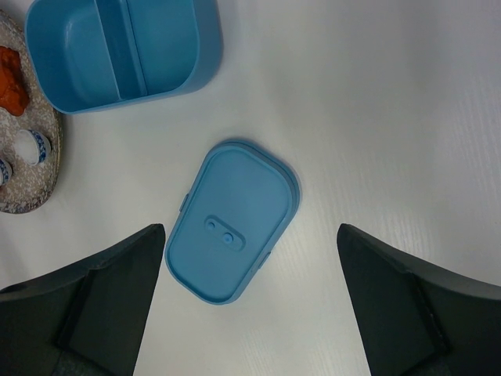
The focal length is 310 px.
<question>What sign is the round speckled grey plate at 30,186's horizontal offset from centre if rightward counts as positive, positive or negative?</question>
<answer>negative</answer>
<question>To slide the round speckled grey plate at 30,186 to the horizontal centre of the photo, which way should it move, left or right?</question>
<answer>right</answer>
